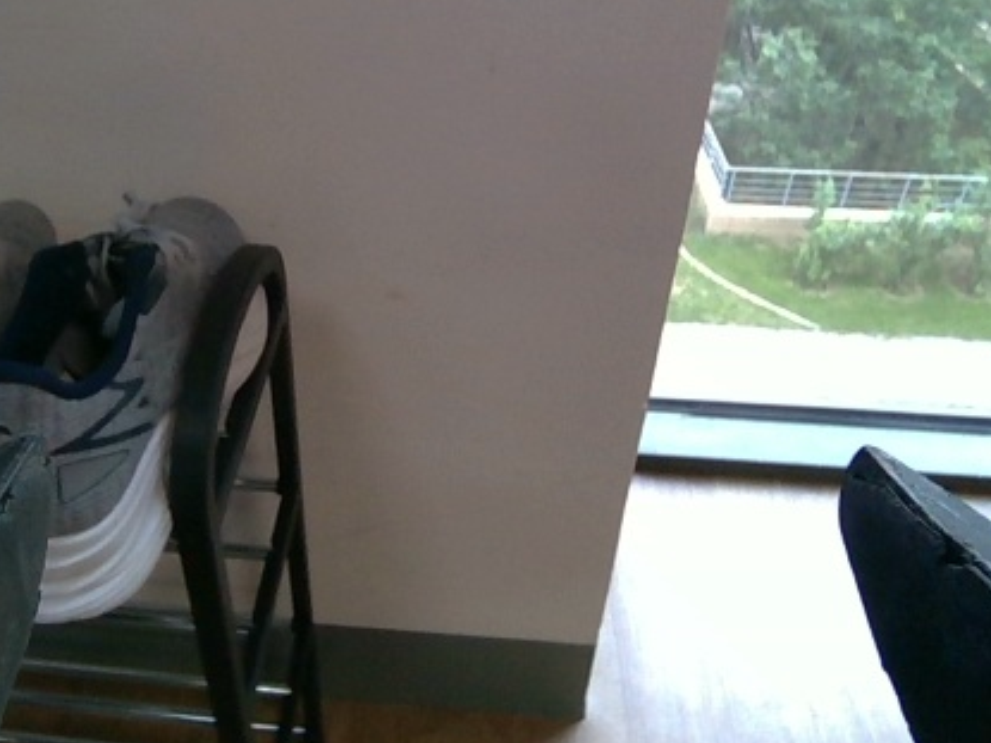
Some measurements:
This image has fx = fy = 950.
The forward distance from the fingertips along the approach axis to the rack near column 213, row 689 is 20 centimetres.
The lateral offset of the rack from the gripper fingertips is 8 centimetres to the left.
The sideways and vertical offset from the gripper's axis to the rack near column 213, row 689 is 8 centimetres to the left and 32 centimetres down.
